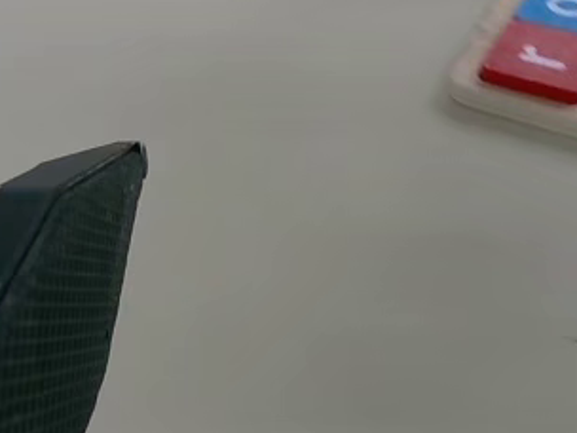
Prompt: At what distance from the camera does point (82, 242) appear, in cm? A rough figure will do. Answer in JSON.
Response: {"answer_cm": 8}

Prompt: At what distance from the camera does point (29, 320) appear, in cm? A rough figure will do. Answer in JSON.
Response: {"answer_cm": 7}

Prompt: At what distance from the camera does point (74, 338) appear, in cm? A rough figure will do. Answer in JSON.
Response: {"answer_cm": 8}

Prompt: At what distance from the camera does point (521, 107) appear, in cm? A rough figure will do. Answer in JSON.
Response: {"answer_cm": 23}

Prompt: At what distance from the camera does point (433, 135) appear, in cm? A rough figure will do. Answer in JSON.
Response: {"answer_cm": 23}

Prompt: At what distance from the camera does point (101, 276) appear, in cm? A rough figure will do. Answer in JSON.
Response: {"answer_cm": 9}

